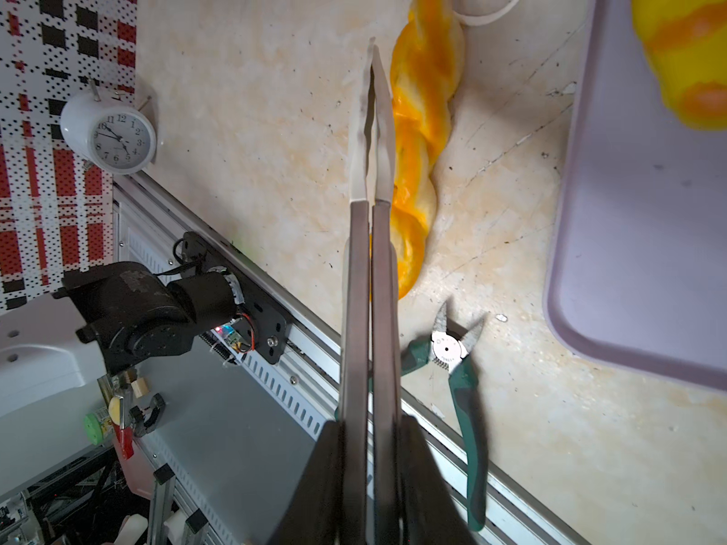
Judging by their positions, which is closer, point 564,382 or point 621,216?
point 621,216

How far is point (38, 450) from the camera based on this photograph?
0.656 m

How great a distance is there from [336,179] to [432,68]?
0.380ft

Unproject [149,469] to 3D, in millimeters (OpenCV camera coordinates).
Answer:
(-477, 411, 689)

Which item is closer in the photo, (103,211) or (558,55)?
(558,55)

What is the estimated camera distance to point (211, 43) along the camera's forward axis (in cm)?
32.2

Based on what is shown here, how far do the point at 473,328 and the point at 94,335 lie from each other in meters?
0.300

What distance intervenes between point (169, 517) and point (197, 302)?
59.7cm

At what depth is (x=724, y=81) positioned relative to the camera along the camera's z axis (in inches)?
4.88

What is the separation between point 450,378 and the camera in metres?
0.238

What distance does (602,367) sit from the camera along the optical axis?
0.654 ft

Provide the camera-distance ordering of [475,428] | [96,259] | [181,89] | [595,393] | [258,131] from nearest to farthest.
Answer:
[595,393]
[475,428]
[258,131]
[181,89]
[96,259]

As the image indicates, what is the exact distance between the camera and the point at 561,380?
213 millimetres

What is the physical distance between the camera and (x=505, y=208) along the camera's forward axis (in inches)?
8.20

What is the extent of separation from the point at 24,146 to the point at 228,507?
0.586 m

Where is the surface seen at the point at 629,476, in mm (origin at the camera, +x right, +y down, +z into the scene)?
(177, 127, 204)

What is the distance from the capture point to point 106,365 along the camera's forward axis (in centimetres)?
26.5
